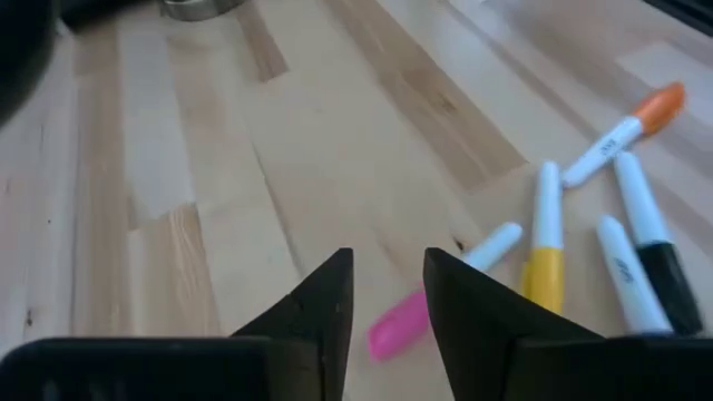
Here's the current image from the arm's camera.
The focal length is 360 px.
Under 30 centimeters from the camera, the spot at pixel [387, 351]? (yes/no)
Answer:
yes
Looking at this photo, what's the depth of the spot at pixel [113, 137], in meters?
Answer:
Estimated at 0.264 meters.
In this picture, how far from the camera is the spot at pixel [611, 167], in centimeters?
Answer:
I'd estimate 18.0 centimeters.
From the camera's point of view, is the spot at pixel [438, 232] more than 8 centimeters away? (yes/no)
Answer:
yes
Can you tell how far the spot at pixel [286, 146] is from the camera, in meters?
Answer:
Close to 0.228 meters.
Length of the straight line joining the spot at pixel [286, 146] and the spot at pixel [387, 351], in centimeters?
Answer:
Looks like 13.8 centimeters.
